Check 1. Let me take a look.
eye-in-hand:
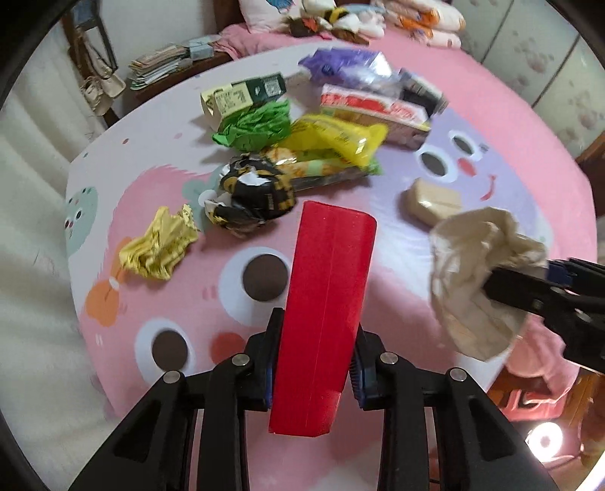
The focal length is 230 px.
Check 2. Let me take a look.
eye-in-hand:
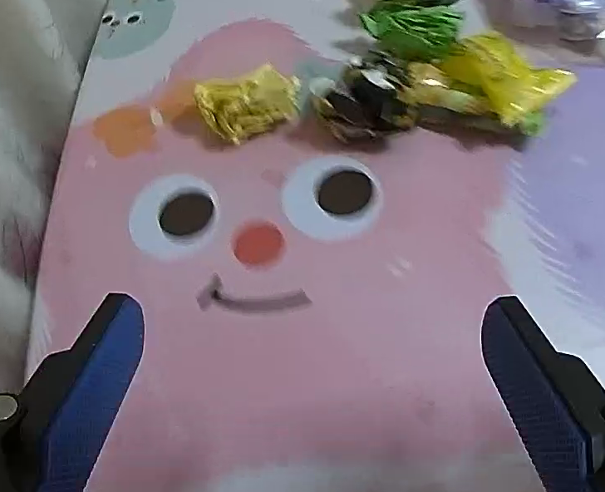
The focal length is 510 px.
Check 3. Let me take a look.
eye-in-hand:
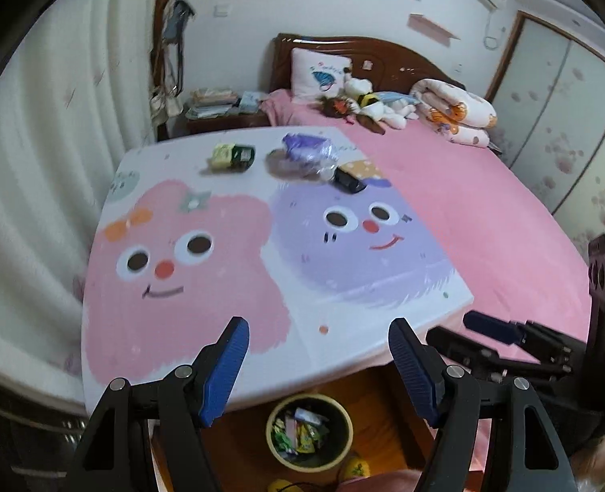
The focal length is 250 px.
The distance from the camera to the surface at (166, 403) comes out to 0.061 metres.
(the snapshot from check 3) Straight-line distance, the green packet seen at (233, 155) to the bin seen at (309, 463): 0.870 metres.
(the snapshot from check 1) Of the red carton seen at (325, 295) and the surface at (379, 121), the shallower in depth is the red carton seen at (325, 295).
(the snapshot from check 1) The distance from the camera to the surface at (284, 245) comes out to 0.195 metres.
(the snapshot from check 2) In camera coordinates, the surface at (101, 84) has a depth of 0.443 metres.
